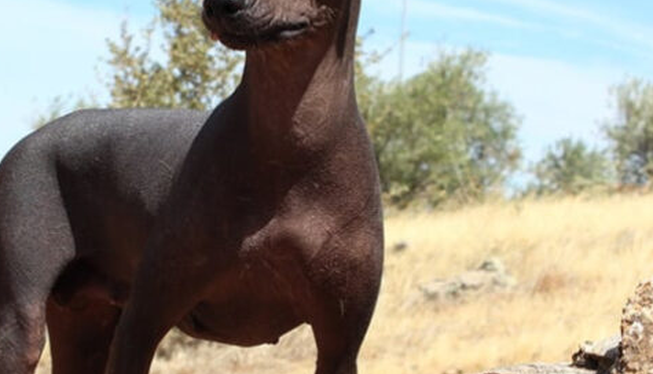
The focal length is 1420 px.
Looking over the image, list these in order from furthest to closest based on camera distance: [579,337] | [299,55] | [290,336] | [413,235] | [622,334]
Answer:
1. [413,235]
2. [290,336]
3. [579,337]
4. [622,334]
5. [299,55]

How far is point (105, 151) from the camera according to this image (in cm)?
505

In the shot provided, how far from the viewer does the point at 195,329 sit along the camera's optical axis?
4694 millimetres

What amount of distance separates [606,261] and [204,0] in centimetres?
1056

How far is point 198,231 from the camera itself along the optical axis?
4326 millimetres

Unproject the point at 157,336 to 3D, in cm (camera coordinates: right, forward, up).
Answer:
(-53, 445, -47)

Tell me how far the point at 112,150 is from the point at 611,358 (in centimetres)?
189

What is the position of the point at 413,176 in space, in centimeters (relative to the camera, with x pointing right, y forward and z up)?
(159, 2657, 19)

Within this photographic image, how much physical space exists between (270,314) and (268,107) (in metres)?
0.68

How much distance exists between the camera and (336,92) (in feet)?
14.0

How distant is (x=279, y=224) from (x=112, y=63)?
611 inches

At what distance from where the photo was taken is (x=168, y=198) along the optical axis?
4.52 meters

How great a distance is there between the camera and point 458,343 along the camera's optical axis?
1223 centimetres

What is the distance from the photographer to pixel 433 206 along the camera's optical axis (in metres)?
25.1

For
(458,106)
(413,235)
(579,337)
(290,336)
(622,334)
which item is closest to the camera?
(622,334)

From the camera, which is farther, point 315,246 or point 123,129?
point 123,129

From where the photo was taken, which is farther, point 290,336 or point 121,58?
point 121,58

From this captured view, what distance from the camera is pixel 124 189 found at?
4915mm

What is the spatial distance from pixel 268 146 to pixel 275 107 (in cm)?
12

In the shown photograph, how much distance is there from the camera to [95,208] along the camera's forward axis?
505 cm

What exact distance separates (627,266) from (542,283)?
2.65 ft

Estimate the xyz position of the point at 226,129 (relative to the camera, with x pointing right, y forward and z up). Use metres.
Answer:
(-0.31, 4.40, 0.18)

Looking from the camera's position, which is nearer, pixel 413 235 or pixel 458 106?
pixel 413 235
